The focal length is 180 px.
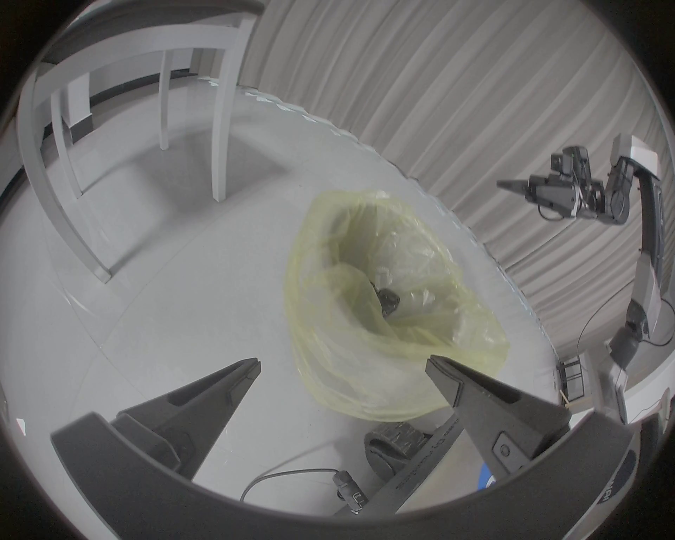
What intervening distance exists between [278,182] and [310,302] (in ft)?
1.785

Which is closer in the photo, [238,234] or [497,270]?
[238,234]

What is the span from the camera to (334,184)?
27.07 inches

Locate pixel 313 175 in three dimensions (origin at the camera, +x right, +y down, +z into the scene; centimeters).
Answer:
(-9.1, -37.1, 65.7)

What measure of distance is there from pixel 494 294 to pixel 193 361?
1481mm

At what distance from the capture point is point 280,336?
0.333m

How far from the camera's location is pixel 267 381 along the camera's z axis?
27.9cm

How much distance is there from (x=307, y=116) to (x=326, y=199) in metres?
1.313

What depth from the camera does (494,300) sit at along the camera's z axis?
2.987ft

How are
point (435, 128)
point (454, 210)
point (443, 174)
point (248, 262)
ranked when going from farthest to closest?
point (454, 210)
point (443, 174)
point (435, 128)
point (248, 262)

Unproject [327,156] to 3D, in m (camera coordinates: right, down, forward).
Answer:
(-0.048, -0.557, 0.797)

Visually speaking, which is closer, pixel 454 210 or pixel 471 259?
pixel 471 259

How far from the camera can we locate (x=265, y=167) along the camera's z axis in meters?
0.563

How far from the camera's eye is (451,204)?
3.719ft

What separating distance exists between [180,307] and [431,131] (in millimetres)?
1411

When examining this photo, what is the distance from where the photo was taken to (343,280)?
156 mm

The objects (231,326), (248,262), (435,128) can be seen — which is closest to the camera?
(231,326)

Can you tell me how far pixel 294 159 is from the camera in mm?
662

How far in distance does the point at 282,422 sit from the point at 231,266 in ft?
1.044

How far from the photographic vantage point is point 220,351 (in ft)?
0.881

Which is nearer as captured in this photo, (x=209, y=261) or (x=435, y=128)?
(x=209, y=261)

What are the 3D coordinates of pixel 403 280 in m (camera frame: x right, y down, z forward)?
(0.113, 0.016, 0.300)

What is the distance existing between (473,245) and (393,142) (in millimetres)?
937
